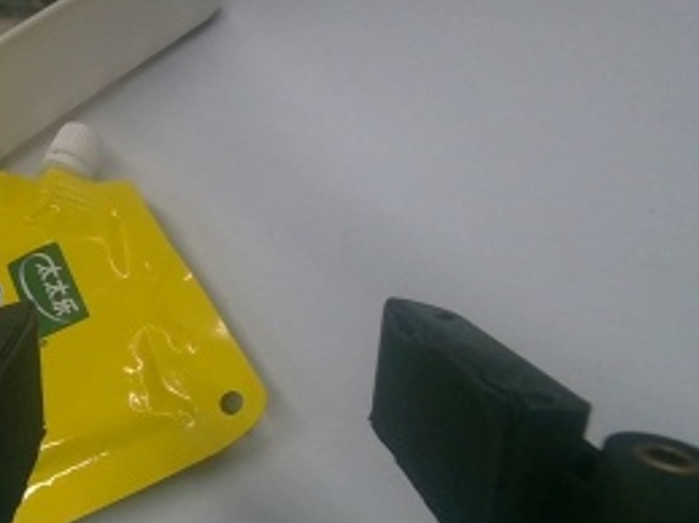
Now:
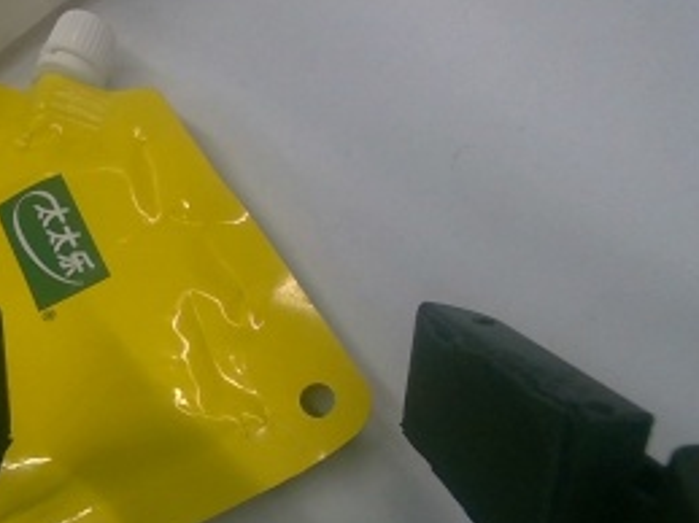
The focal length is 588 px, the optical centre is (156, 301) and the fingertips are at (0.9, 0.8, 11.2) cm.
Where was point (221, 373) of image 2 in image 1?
[165, 383]
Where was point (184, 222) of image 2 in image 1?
[146, 278]
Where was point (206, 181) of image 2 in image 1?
[163, 249]
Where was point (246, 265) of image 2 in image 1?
[188, 309]
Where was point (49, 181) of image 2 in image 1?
[48, 247]
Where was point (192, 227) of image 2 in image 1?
[151, 282]
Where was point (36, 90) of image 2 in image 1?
[41, 180]
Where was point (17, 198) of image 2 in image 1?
[23, 258]
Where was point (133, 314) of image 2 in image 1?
[104, 342]
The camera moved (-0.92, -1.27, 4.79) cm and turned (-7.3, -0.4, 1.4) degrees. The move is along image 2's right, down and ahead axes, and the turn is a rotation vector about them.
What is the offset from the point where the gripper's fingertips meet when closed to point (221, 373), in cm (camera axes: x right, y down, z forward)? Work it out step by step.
Same point in image 1: (165, 383)
Lens distortion: small
With the camera's turn undone = (165, 383) rotated by (7.3, 0.4, -1.4) degrees = (170, 307)
Disparity in y = 307 - 373 = -66 px
Pixels from centre = 307 - 301 = 6 px
Depth = (focal length * move down - pixels from centre * move ahead) / disparity = (588 * (-1.27) - 6 * 4.79) / (-66) = (-746.76 - 28.74) / (-66) = -775.5 / (-66) = 11.8 cm
Right of the camera = (x - centre x) * depth / focal length = (221 - 156) * 11.8 / 588 = 1.3 cm
Down from the camera = (y - centre y) * depth / focal length = (373 - 301) * 11.8 / 588 = 1.4 cm
Offset = (right, down, depth) - fingertips = (1.3, 1.4, 11.8) - (0.9, 0.8, 11.2) = (0.4, 0.6, 0.6) cm
Between the fingers? yes
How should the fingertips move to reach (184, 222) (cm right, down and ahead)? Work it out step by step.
Same point in image 1: (146, 278)
Lens distortion: small
With the camera's turn undone = (146, 278) rotated by (7.3, 0.4, -1.4) degrees = (149, 202)
Disparity in x = 149 - 184 = -35 px
Pixels from centre = 149 - 156 = -7 px
Depth = (focal length * move right - pixels from centre * move ahead) / disparity = (588 * (-0.92) - (-7) * 4.79) / (-35) = (-540.96 - (-33.53)) / (-35) = -507.43 / (-35) = 14.5 cm
Right of the camera = (x - centre x) * depth / focal length = (184 - 156) * 14.5 / 588 = 0.7 cm
Down from the camera = (y - centre y) * depth / focal length = (222 - 301) * 14.5 / 588 = -1.9 cm
Offset = (right, down, depth) - fingertips = (0.7, -1.9, 14.5) - (0.9, 0.8, 11.2) = (-0.2, -2.7, 3.3) cm
Between the fingers? no
